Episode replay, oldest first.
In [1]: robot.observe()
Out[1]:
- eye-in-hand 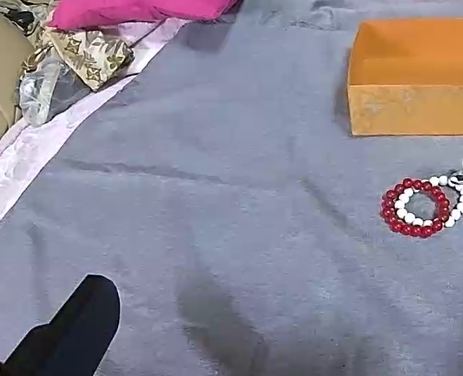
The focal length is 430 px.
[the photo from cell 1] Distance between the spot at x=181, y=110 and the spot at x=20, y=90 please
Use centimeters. 37.4
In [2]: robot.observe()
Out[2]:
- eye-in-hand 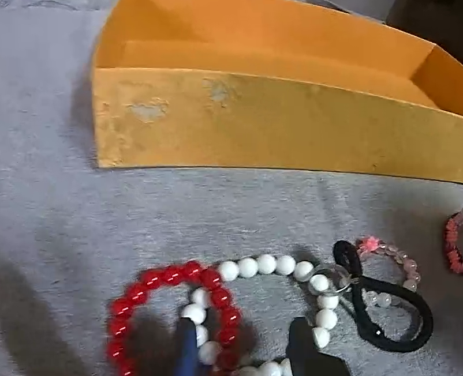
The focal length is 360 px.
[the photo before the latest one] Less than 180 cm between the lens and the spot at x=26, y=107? yes
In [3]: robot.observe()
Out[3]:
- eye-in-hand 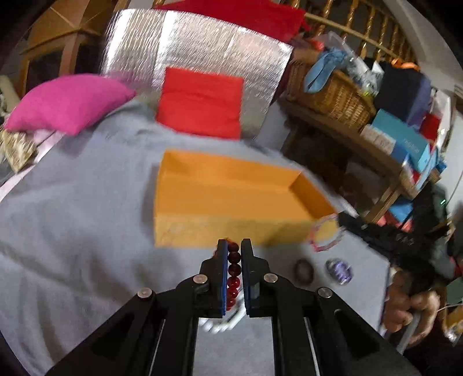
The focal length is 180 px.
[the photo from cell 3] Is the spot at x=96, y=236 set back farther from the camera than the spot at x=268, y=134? no
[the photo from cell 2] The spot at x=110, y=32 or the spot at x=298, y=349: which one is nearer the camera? spot at x=298, y=349
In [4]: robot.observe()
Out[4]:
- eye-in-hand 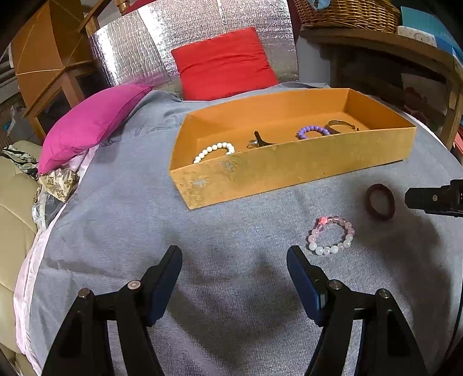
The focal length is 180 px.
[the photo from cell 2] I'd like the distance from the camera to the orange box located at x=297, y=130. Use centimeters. 19.6
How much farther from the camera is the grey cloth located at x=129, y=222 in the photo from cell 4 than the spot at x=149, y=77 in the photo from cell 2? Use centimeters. 8.3
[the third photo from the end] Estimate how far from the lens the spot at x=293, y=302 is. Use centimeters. 15.7
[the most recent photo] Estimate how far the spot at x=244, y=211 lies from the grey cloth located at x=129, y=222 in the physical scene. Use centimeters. 17.5
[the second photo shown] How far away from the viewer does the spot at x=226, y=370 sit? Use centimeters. 12.9
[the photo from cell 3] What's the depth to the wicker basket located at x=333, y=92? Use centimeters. 55.1
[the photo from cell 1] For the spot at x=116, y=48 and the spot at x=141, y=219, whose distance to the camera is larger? spot at x=116, y=48
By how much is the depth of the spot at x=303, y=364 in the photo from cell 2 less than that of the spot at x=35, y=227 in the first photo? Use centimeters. 39.6
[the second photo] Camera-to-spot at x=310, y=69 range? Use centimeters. 34.2
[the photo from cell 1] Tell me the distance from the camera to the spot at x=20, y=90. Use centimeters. 74.1
